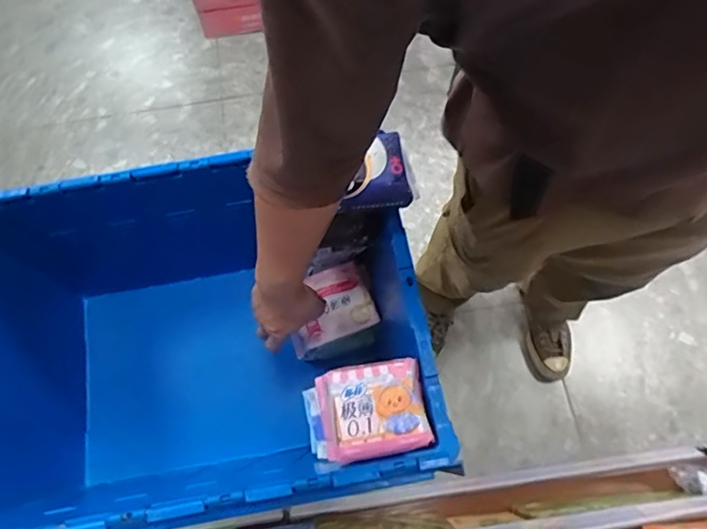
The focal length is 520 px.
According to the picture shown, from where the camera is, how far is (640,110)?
0.37 m

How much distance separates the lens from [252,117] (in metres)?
1.83

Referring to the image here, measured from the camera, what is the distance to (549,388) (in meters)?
1.44

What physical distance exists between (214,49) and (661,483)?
1819 millimetres

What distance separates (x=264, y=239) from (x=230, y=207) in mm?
239

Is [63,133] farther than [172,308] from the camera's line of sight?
Yes

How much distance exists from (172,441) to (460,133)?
0.73 metres

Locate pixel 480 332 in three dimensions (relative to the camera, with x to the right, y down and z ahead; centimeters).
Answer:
(35.3, 18.9, 148.9)

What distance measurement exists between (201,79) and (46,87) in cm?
54.6

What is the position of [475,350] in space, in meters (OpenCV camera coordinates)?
(0.331, 0.236, 1.460)

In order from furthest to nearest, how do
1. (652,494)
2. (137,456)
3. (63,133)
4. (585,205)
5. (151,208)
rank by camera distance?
(63,133)
(652,494)
(137,456)
(151,208)
(585,205)

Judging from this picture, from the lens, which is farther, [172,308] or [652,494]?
[652,494]

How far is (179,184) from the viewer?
686 mm

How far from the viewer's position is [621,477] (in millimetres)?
1238

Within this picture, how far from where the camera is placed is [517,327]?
148.8cm

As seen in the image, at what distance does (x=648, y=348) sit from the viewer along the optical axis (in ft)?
4.85

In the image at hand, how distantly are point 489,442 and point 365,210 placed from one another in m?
0.95

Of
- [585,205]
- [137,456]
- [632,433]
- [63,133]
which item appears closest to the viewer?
[585,205]

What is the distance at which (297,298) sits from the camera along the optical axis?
63.4 cm

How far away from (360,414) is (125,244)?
1.562 ft

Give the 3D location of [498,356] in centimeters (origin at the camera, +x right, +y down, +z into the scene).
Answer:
(39.3, 25.0, 145.9)

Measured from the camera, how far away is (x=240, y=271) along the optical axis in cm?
100.7
